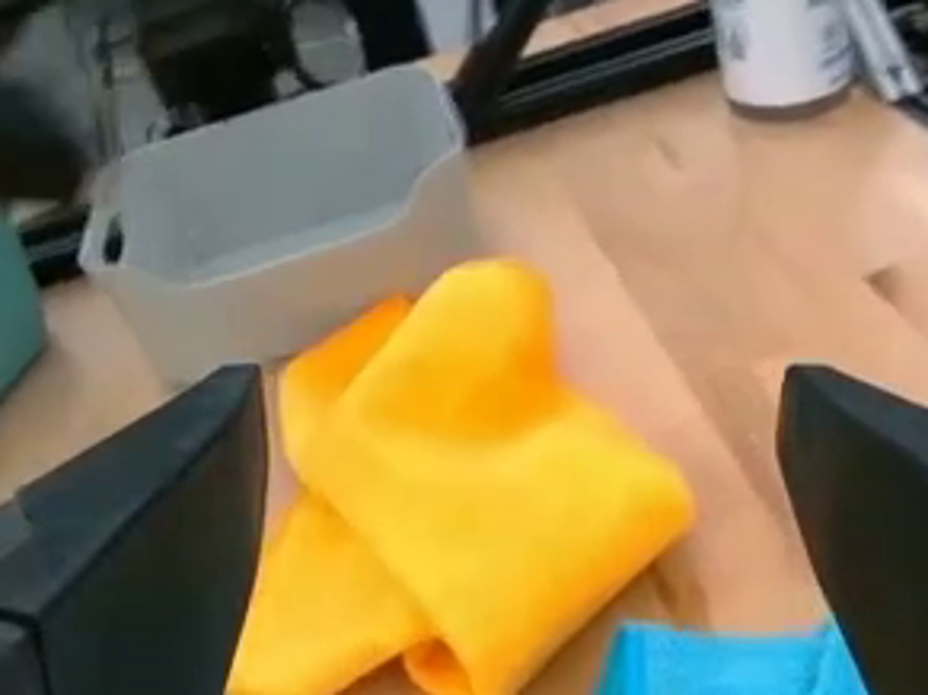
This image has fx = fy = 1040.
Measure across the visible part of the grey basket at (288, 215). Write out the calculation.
True span ≈ 18.0 cm
Opposite edges: (105, 286), (464, 172)
Span in pixels = √((464 − 105)² + (286 − 172)²) = 377 px
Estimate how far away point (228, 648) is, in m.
0.093
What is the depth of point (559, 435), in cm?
37.0
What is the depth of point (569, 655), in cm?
33.7
